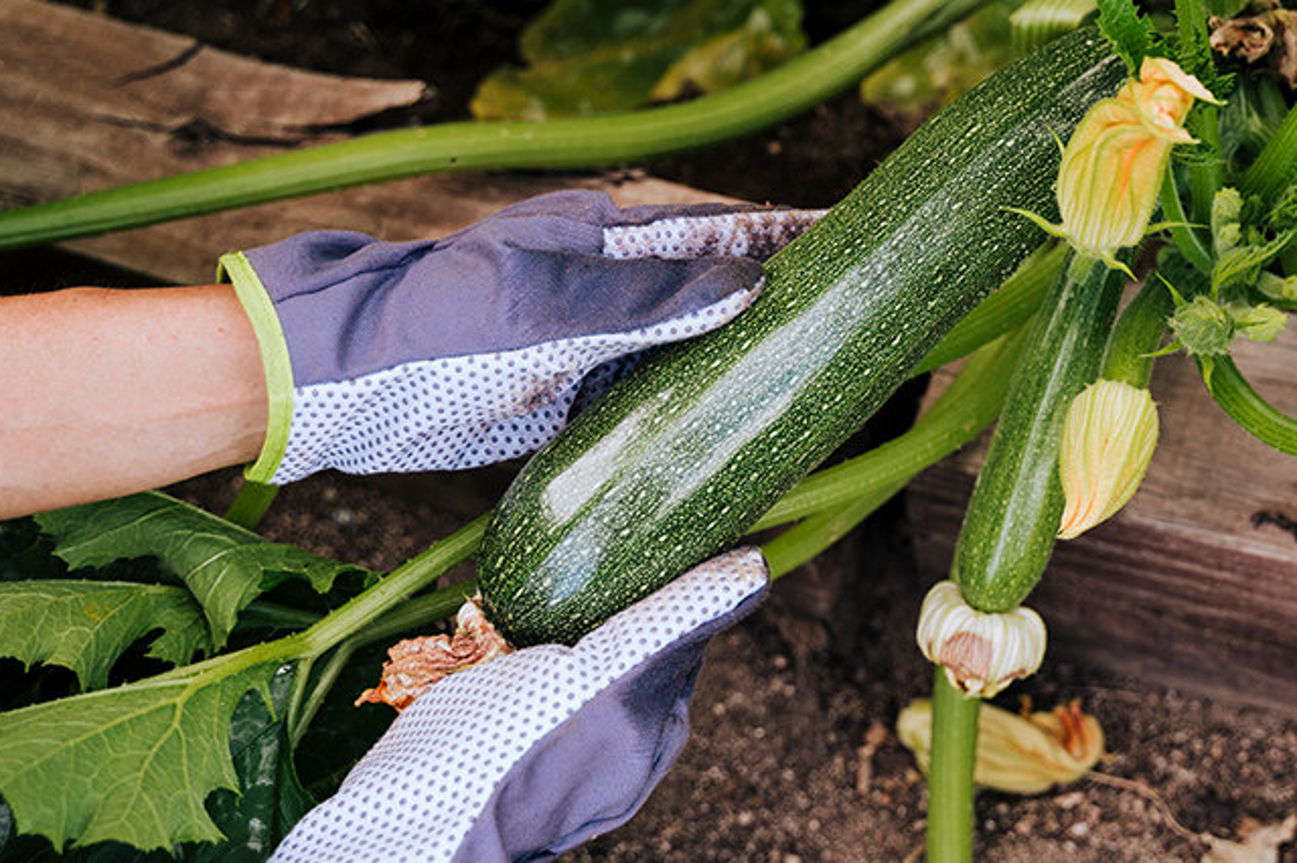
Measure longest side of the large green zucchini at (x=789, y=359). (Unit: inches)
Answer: 11.1
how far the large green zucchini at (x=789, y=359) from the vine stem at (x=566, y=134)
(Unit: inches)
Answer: 7.7
